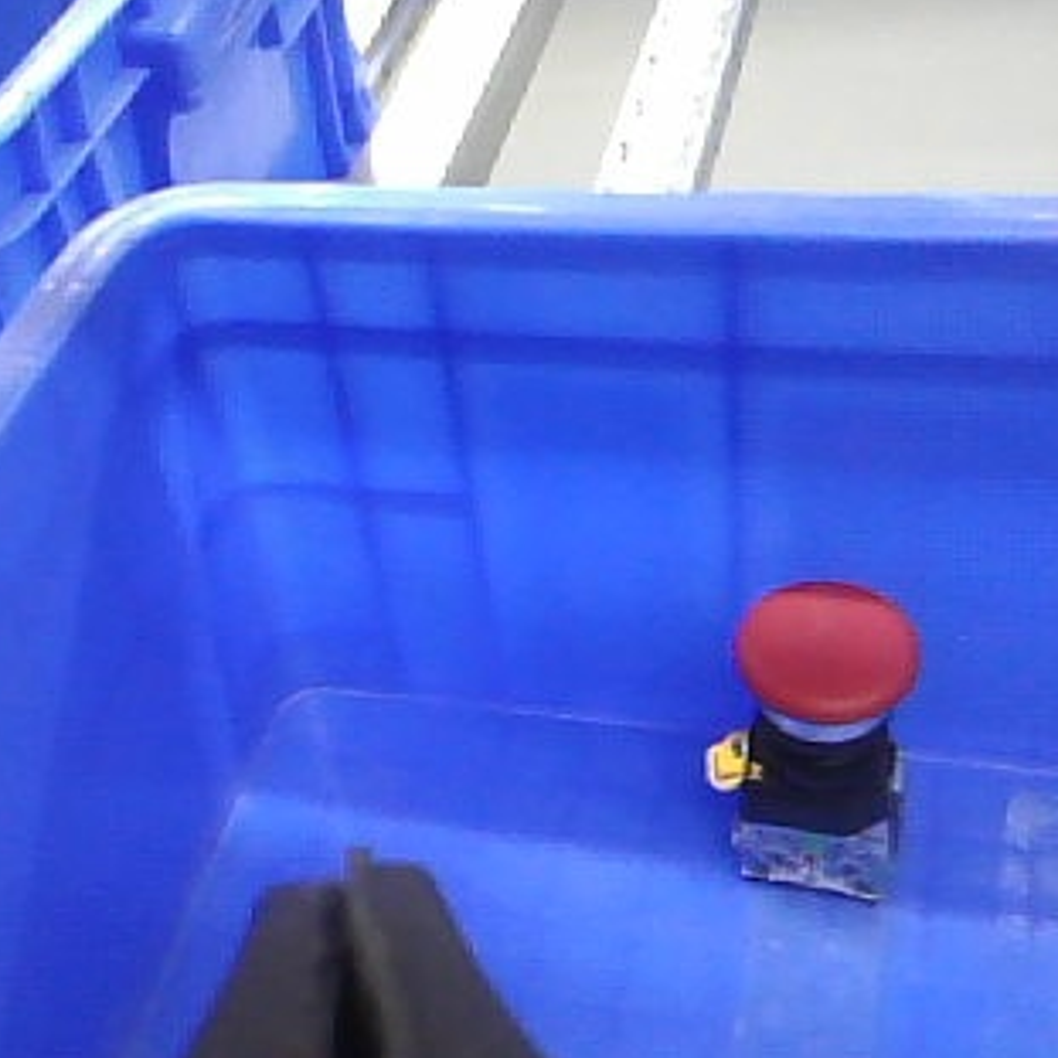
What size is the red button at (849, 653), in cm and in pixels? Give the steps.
Physical span ≈ 3.6 cm
Edges: (736, 653), (920, 653)
Apparent span = 920 - 736 = 184 px
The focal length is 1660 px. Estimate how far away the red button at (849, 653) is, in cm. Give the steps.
Distance from the camera = focal length × physical span / apparent span = 1660 × 3.6 / 184 = 32.5 cm
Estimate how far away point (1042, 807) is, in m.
0.389
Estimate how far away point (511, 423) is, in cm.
37.3
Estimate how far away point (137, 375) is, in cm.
36.6
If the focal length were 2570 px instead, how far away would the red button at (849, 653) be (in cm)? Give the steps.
Distance from the camera = focal length × physical span / apparent span = 2570 × 3.6 / 184 = 50.3 cm
